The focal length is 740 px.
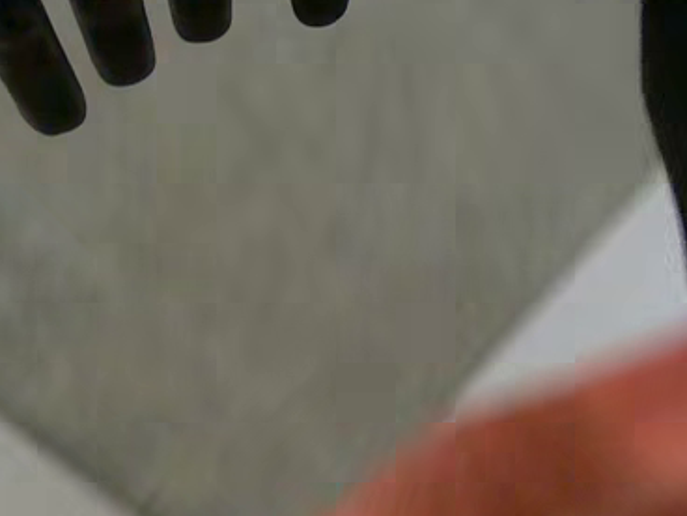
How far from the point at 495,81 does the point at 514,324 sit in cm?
20.1

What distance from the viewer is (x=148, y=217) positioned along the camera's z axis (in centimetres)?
56.6

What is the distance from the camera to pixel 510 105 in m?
0.603

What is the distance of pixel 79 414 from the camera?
0.570 m

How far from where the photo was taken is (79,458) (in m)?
0.573

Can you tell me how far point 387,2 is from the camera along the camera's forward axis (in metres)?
0.580

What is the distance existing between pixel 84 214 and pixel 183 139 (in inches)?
3.72

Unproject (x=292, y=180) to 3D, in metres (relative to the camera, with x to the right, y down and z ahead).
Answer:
(-0.040, -0.061, 0.580)

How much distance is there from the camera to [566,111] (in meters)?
0.611

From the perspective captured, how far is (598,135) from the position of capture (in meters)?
0.617

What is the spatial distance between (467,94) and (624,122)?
5.47 inches

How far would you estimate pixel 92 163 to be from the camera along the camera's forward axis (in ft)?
1.825

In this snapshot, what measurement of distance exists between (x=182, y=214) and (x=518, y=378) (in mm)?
301

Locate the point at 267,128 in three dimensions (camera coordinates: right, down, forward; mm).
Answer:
(-59, -101, 574)

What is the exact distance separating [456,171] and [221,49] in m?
0.209

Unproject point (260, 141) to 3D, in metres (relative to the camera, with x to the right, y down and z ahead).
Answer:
(-0.065, -0.091, 0.574)

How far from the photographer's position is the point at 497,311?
616 mm
